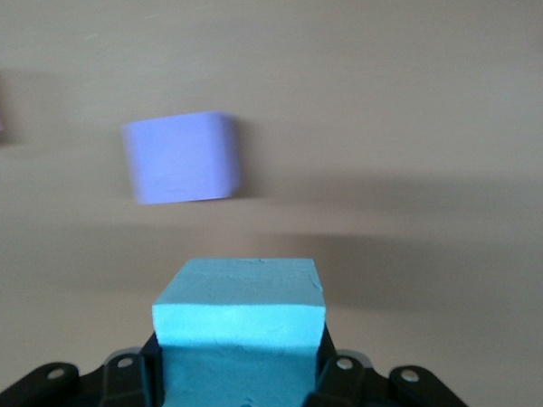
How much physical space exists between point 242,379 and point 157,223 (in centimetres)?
22.4

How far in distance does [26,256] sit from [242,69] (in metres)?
0.278

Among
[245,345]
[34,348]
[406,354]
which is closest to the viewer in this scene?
[245,345]

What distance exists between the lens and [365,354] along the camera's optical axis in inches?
13.31

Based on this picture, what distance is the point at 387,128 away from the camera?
0.295 meters

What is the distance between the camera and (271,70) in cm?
29.1

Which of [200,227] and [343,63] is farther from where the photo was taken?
[200,227]

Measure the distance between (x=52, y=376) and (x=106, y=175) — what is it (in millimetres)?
246

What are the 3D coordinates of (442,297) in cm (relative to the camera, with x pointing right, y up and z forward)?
(15.8, -8.6, 32.2)

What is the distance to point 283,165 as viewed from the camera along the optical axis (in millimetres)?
307

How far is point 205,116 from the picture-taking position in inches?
9.36

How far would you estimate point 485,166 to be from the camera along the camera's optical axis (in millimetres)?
296

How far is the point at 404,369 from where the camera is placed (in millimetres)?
109

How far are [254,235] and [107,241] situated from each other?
0.143 meters

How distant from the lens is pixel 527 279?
1.027ft

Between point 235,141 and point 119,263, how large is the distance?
0.541ft

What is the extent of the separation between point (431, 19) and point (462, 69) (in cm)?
4.7

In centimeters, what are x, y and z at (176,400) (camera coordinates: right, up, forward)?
(-3.6, -7.4, 13.1)

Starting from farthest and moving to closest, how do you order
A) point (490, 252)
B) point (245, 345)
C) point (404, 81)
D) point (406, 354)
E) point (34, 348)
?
point (34, 348) → point (406, 354) → point (490, 252) → point (404, 81) → point (245, 345)

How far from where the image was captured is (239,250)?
1.068ft

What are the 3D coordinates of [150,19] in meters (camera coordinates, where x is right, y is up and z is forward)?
(-0.101, 0.154, 0.289)

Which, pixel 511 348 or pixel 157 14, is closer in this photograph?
pixel 157 14

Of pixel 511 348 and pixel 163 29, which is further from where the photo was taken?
pixel 511 348
